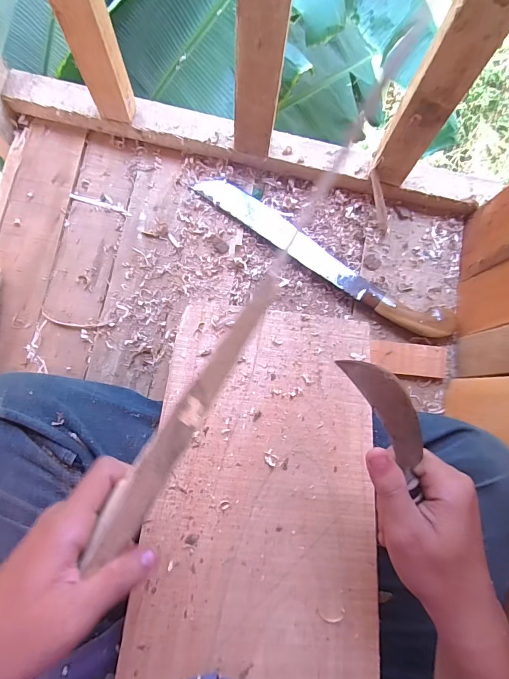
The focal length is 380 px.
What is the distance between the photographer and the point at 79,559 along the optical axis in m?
0.227

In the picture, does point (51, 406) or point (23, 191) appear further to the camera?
point (23, 191)

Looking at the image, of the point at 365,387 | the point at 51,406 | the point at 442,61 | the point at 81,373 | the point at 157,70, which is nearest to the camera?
the point at 365,387

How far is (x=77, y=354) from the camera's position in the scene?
0.549 meters

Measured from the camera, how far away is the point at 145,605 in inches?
11.89

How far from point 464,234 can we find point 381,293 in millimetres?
180

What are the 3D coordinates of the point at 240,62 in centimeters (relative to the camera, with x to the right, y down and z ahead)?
(-1.5, -31.1, 43.2)

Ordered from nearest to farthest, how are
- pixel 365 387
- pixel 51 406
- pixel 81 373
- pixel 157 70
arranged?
pixel 365 387 < pixel 51 406 < pixel 81 373 < pixel 157 70

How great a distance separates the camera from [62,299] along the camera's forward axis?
55.8cm

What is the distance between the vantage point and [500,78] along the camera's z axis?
199.5cm

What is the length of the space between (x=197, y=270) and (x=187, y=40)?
2.931 feet

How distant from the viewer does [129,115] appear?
1.776 ft

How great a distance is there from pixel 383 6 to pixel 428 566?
4.597ft

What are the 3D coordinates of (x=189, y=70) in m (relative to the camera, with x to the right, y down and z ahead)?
(-0.189, -0.783, 1.121)

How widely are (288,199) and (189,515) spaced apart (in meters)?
0.454

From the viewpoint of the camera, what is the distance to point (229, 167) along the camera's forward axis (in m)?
0.581

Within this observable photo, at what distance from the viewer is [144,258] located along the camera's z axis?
569mm

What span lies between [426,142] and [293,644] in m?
0.556

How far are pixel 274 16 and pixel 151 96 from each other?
935mm

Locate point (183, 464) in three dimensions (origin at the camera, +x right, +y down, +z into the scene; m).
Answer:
(-0.063, 0.111, 0.341)

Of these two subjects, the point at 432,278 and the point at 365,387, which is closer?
the point at 365,387

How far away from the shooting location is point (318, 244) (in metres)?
0.583

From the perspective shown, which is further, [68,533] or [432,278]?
[432,278]
